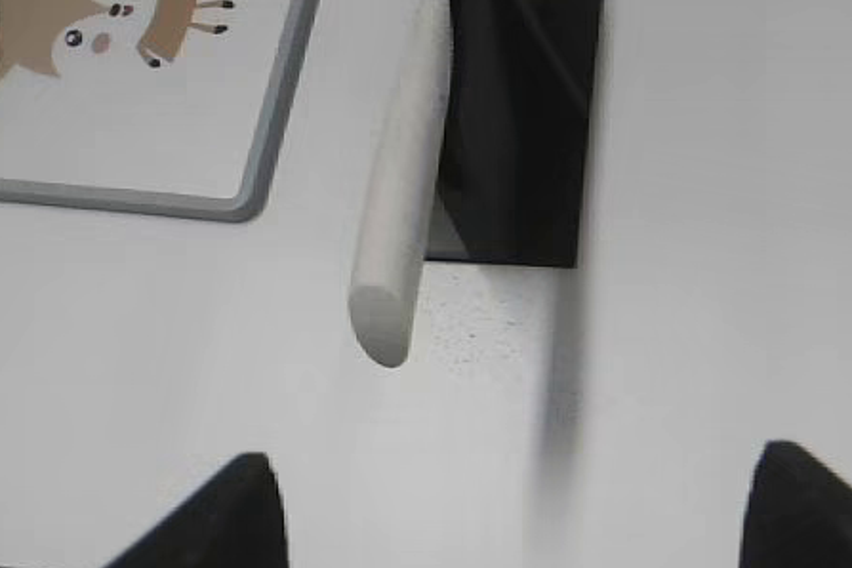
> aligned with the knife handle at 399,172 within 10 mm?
no
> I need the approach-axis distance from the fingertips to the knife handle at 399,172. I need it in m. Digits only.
0.188
